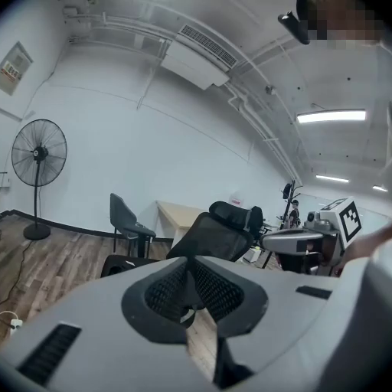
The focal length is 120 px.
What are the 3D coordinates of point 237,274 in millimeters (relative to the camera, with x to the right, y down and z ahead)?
(30, 54, 70)

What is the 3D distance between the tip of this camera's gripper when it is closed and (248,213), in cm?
68.3

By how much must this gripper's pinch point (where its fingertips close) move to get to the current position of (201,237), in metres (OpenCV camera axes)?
(0.039, 0.257, 0.724)

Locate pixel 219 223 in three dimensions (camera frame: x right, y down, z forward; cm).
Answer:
(17.3, 20.6, 83.5)

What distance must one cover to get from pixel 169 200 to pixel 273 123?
9.962 ft

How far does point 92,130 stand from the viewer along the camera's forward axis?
1.115 m

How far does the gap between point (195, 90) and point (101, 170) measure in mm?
2152

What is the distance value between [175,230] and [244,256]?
152.8cm

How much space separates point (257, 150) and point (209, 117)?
172.2 cm

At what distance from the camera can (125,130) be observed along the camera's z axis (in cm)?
135.8

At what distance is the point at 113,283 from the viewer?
56 millimetres

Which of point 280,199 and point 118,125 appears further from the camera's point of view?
point 280,199

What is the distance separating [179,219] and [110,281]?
1.084 metres

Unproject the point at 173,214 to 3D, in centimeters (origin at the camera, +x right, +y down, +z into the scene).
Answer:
(-24.7, 20.7, 124.2)

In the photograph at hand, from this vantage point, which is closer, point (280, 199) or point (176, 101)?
point (176, 101)

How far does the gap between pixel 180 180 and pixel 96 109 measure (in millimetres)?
1712

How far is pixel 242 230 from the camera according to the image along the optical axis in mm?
689

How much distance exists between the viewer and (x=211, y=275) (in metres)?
0.080

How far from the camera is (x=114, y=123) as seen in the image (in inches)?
49.43

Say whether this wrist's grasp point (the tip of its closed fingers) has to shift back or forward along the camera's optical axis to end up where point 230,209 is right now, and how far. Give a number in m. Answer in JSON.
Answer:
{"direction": "forward", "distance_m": 0.745}

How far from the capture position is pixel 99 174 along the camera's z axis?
4.238 ft

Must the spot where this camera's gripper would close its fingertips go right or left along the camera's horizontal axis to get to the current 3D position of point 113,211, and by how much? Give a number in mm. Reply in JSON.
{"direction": "left", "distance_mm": 869}

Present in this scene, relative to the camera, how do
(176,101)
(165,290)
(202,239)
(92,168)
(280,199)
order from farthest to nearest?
(280,199)
(176,101)
(92,168)
(202,239)
(165,290)

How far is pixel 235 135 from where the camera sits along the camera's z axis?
242.2 cm

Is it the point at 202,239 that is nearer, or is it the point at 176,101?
the point at 202,239

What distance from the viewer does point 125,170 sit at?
4.831 ft

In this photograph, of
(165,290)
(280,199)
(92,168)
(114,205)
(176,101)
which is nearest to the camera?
(165,290)
